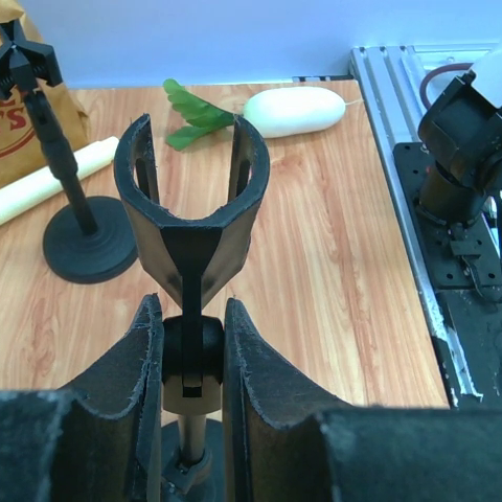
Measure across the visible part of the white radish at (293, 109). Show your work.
Real span ≈ 5.6 cm
Opposite edges: (291, 87), (297, 133)
Span in the image = sqrt((297 - 291)^2 + (133 - 87)^2) = 46 px
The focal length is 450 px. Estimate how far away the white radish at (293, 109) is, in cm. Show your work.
Distance from the camera = focal length * real span / span in the image = 450 * 5.6 / 46 = 54.8 cm
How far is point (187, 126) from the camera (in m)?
0.60
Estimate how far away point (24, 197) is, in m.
0.50
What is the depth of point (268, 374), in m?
0.09
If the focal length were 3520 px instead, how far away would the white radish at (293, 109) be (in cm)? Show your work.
Distance from the camera = focal length * real span / span in the image = 3520 * 5.6 / 46 = 428.5 cm
